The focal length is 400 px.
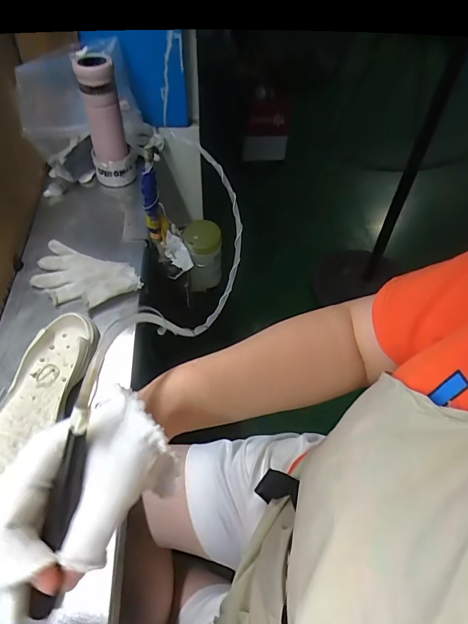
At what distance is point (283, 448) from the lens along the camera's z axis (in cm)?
52.8

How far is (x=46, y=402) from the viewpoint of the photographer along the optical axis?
0.529 metres

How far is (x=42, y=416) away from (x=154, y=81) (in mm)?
781

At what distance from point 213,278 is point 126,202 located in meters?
0.256

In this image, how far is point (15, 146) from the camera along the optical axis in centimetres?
68.7

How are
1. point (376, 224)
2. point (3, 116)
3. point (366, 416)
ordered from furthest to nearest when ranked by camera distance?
point (376, 224) → point (3, 116) → point (366, 416)

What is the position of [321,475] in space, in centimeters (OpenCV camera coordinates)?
(5.9, 11.1, 27.3)

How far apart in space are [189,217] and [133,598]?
3.410 feet

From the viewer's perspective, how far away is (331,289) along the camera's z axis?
1768 mm

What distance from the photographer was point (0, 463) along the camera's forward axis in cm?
48.7

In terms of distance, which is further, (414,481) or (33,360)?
(33,360)

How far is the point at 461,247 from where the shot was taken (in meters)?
1.948

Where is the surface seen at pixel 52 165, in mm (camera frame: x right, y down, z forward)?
(-378, -305, 837)

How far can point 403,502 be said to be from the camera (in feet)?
0.659

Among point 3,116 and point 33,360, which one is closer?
point 33,360

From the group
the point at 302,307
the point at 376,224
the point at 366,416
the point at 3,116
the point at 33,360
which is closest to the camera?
the point at 366,416

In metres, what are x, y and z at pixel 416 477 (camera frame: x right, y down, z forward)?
(0.091, 0.083, 0.201)

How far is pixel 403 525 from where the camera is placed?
0.643ft

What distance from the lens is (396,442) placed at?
0.220m

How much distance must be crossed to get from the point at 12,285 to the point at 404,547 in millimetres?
675

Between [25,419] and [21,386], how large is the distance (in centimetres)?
4.9

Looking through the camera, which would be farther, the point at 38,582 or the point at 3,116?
the point at 3,116

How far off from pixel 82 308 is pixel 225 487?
0.344 meters
